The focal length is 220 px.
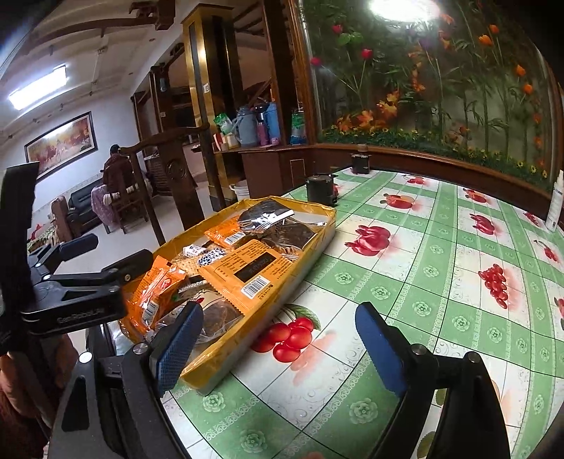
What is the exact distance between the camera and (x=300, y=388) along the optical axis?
147 mm

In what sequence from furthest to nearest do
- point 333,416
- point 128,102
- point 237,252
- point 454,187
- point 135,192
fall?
point 128,102
point 135,192
point 454,187
point 237,252
point 333,416

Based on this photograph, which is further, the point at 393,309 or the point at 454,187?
the point at 454,187

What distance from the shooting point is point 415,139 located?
40.26 inches

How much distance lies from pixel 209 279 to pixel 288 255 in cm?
10.1

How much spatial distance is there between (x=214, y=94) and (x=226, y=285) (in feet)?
7.308

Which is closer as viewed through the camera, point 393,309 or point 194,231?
point 393,309

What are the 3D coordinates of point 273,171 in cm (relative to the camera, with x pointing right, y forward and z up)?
(-4.1, 159.3, 55.5)

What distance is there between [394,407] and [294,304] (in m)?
0.148

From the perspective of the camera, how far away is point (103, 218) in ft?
8.152

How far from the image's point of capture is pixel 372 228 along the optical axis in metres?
0.339

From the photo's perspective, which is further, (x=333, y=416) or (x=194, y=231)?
(x=194, y=231)

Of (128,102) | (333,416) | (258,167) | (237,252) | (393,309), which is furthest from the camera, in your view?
(128,102)

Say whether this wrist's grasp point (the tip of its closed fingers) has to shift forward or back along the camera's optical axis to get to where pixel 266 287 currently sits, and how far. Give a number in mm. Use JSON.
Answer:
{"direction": "forward", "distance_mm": 84}

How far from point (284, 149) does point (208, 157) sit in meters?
0.676

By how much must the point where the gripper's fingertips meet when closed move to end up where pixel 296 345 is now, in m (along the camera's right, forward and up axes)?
(0.015, 0.055, -0.057)

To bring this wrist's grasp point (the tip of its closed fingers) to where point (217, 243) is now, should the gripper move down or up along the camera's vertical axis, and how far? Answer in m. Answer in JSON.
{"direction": "up", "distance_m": 0.037}

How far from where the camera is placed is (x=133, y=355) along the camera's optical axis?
6.2 centimetres

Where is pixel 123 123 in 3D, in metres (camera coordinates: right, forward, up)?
(-3.438, 3.319, 2.655)

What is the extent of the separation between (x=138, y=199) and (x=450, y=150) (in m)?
3.614

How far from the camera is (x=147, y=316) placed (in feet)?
0.629

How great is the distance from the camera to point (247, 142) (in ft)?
5.577

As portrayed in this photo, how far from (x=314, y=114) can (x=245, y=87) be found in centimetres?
112.8

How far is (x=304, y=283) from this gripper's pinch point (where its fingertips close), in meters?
0.130

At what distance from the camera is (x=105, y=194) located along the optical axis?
7.516 feet

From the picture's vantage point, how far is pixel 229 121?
1785 mm

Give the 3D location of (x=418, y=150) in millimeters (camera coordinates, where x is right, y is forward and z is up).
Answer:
(853, 1025, 566)
